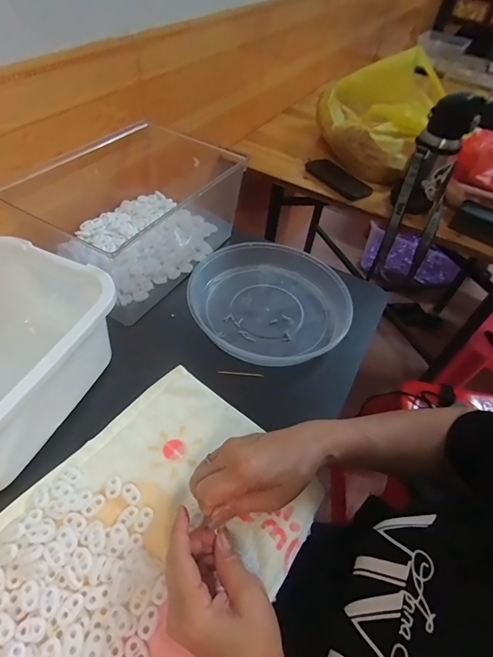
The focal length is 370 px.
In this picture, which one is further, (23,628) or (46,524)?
(46,524)

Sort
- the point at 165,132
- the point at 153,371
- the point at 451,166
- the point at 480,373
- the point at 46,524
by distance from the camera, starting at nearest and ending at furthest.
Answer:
the point at 46,524, the point at 153,371, the point at 165,132, the point at 451,166, the point at 480,373

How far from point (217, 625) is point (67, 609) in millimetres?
137

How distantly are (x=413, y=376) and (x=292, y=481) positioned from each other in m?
1.34

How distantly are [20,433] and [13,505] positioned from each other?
70mm

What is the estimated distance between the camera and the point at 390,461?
40.0cm

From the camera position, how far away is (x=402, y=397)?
82.9 cm

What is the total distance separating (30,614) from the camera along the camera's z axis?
301mm

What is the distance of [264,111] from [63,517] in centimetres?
110.6

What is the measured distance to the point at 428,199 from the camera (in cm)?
82.9

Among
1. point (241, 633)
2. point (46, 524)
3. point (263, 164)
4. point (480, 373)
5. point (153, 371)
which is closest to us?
point (241, 633)

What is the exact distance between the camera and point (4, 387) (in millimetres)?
490

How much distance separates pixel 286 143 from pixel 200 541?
1094mm

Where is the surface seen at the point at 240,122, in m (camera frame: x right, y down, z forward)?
(-0.018, -0.598, 1.071)

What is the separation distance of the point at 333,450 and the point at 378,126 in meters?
0.82

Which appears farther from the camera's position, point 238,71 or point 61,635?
point 238,71

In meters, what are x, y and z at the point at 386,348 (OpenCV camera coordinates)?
(0.568, 0.079, 1.502)

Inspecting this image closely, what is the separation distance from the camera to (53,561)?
0.32m

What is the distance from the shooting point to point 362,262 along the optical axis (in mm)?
2012

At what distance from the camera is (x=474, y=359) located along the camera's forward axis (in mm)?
1309

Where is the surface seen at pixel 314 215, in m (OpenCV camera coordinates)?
(0.317, -0.528, 1.726)

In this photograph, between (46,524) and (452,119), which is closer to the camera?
(46,524)

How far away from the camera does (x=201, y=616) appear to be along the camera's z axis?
0.26 meters
